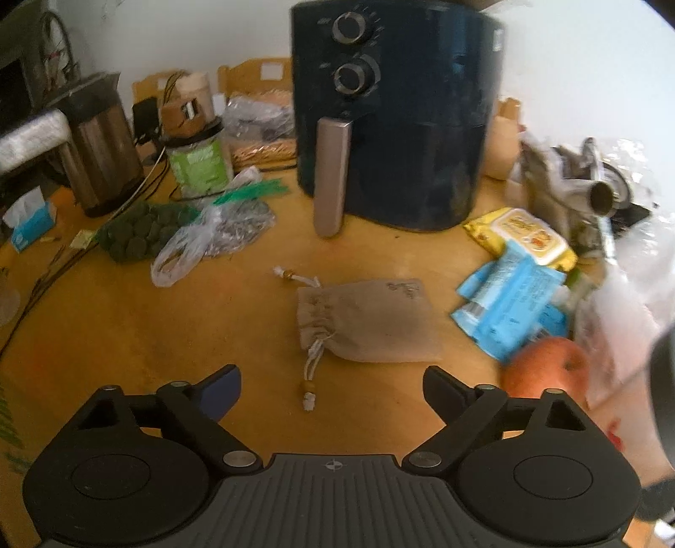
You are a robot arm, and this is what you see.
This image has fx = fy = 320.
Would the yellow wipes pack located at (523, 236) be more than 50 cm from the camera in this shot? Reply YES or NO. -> NO
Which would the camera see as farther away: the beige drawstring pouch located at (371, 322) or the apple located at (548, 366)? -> The beige drawstring pouch lies farther out.
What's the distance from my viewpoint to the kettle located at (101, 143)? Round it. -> That's 37 cm.
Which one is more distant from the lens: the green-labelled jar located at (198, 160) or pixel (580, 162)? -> The green-labelled jar located at (198, 160) is more distant.
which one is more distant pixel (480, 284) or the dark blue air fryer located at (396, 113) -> My answer is pixel (480, 284).
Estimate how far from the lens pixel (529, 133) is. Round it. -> Maybe 28 cm.
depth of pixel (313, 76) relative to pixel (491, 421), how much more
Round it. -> 20 cm farther.
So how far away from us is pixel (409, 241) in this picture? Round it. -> The depth is 36 cm.
